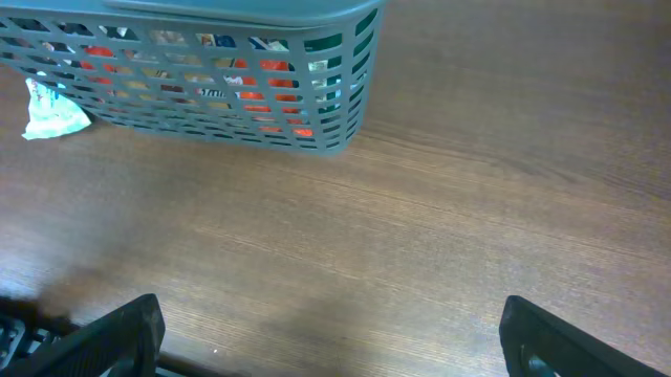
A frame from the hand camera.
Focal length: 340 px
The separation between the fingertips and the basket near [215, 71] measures 22.8 centimetres.
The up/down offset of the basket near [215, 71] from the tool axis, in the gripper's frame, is 4.4 centimetres up.
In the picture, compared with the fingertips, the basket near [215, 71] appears higher.
